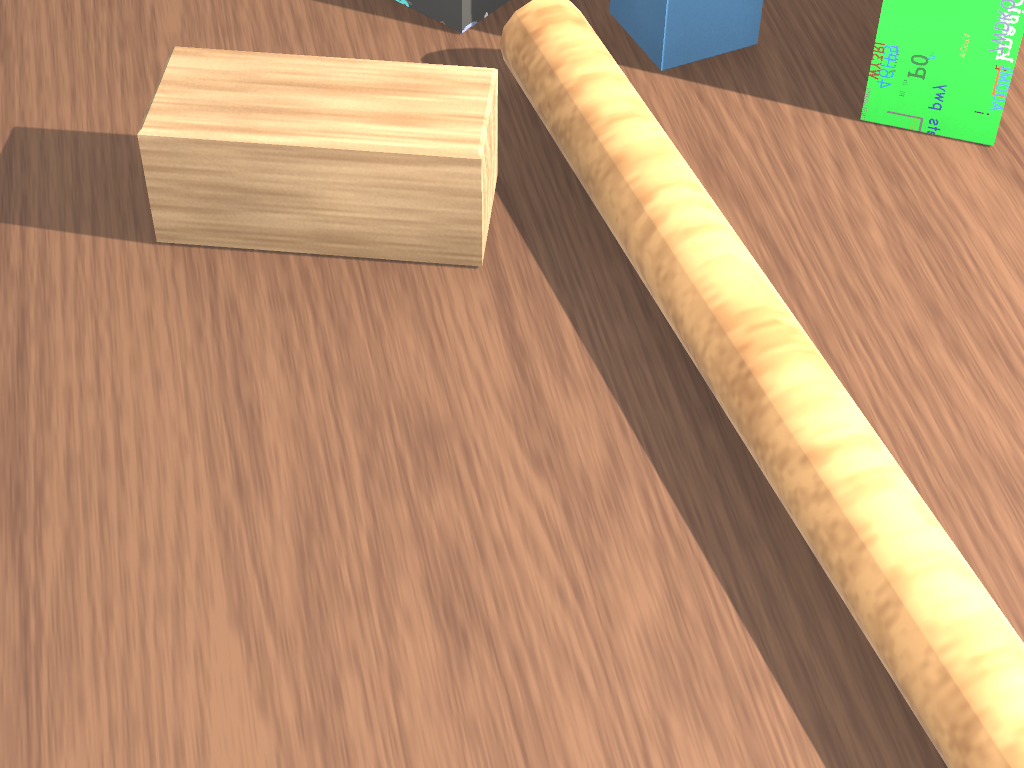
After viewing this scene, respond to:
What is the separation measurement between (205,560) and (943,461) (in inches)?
6.50

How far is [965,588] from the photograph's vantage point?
0.337 metres

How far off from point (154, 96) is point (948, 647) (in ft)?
0.750

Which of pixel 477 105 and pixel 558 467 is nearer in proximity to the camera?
pixel 558 467

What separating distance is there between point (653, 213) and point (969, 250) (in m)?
0.087

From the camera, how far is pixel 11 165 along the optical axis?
46.2 centimetres

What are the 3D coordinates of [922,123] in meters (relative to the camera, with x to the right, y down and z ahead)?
(0.111, -0.071, 0.472)

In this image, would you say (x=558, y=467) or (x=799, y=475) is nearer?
(x=799, y=475)

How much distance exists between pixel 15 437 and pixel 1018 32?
267 millimetres

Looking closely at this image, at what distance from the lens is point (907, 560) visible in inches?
13.42

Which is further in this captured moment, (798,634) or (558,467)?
(558,467)

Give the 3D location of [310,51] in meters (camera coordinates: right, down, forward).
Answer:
(-0.058, -0.095, 0.499)

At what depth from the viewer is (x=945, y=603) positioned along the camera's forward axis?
1.094ft

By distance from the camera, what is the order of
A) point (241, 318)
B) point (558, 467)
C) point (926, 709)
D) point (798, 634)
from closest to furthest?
point (926, 709) < point (798, 634) < point (558, 467) < point (241, 318)

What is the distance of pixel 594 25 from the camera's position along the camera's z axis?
1.669ft

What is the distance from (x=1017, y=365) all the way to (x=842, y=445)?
0.248ft

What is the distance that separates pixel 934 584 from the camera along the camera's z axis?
33.6 cm

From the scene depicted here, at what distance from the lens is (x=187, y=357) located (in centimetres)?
41.3

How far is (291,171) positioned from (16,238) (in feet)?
0.255

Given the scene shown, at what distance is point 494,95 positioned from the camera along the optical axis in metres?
0.431

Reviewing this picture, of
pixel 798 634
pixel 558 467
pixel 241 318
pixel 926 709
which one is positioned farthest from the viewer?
pixel 241 318

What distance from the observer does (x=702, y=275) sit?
399 mm

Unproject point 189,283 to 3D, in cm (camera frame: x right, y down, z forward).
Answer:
(-8.0, -2.5, 43.1)
